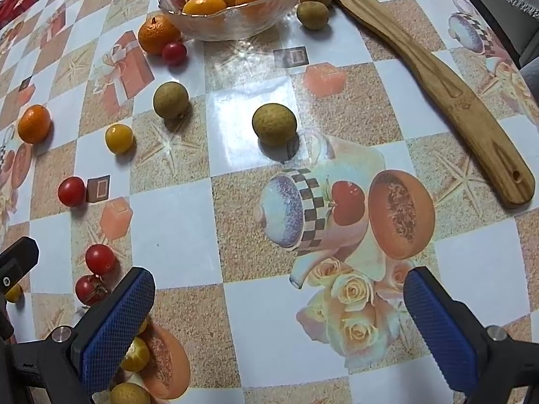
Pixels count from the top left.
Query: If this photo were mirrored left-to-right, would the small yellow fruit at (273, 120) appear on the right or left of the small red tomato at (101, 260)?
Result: left
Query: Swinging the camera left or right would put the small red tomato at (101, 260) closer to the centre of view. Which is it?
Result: left
